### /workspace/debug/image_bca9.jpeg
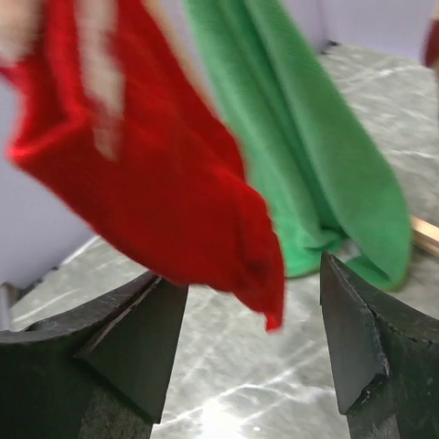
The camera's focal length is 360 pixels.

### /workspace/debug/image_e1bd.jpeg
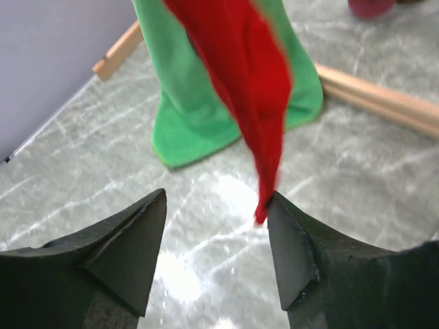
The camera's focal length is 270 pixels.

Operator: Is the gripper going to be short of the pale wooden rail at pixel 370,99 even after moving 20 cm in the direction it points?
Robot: no
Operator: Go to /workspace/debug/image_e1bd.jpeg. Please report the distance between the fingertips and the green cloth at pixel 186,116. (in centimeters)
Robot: around 21.4 cm
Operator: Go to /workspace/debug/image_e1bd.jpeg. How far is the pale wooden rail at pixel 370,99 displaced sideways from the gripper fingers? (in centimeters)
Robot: 16.3 cm right
